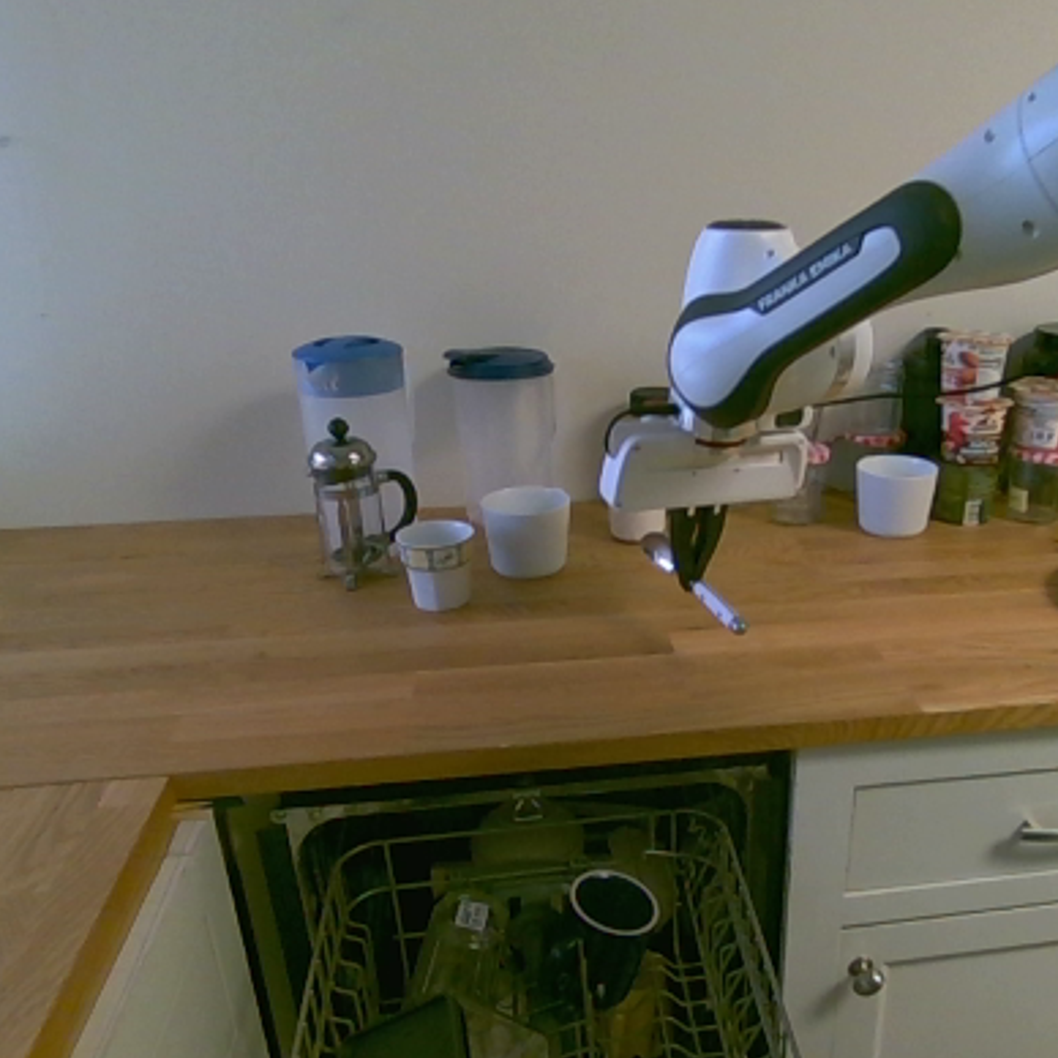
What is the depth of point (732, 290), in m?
0.886
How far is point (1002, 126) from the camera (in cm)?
67.1
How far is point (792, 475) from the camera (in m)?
1.036
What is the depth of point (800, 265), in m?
0.740
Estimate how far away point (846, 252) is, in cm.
71.5
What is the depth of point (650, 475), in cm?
97.3
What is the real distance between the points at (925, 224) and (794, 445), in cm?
34.5
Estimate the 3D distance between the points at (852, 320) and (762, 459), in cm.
29.0
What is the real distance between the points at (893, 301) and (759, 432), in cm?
26.1
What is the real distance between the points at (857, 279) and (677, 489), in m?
0.316
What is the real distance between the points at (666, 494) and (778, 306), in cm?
26.7
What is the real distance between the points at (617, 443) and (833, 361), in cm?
21.0
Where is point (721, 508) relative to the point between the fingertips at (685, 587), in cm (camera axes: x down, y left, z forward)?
-7.3, -3.2, -4.9
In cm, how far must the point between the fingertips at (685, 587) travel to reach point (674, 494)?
12.0
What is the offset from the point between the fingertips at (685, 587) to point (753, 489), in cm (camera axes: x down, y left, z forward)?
-9.0, -6.3, -5.4
